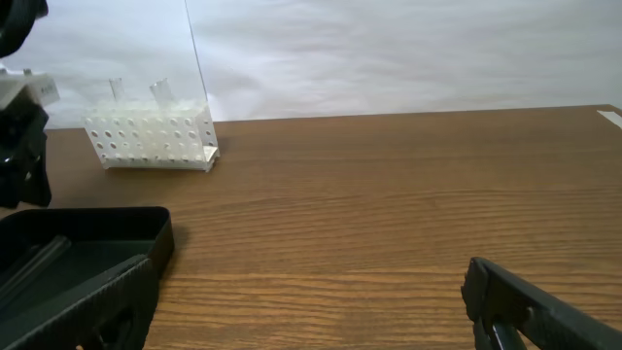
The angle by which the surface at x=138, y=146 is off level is 90 deg.
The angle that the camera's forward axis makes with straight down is 57 deg.
